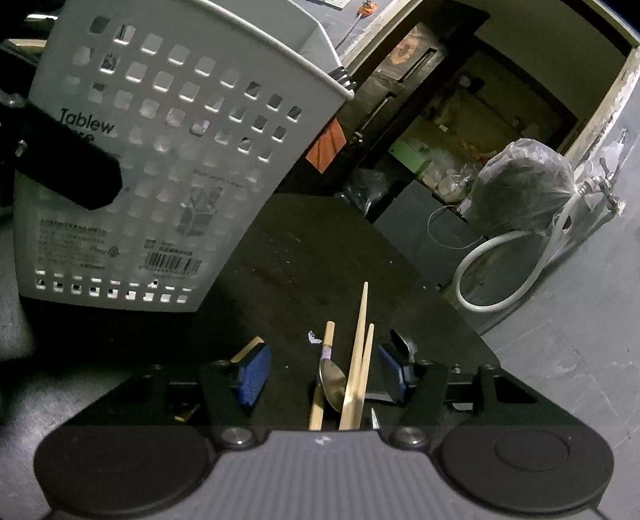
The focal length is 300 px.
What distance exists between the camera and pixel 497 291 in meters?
0.694

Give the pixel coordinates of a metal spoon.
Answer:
(333, 384)

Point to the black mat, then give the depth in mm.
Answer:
(312, 260), 301 mm

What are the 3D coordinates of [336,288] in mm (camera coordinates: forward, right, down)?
(286, 11, 9)

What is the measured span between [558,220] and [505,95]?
1.695m

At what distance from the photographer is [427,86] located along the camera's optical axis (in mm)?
1400

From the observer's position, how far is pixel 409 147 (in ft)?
5.786

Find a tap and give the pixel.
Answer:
[599,188]

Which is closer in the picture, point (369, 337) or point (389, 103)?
point (369, 337)

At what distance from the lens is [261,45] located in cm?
6.1

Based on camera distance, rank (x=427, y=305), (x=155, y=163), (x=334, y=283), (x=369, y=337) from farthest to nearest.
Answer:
(x=427, y=305), (x=334, y=283), (x=369, y=337), (x=155, y=163)

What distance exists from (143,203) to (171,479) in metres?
0.081

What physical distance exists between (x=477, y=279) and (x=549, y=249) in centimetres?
24.1

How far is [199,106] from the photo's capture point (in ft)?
0.224

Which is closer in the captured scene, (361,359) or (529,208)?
(361,359)

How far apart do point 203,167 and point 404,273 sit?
0.418 meters

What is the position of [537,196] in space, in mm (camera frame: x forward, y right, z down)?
(504, 458, -180)

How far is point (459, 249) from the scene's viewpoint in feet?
3.374

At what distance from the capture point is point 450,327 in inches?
17.10

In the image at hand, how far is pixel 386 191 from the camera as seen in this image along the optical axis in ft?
5.959
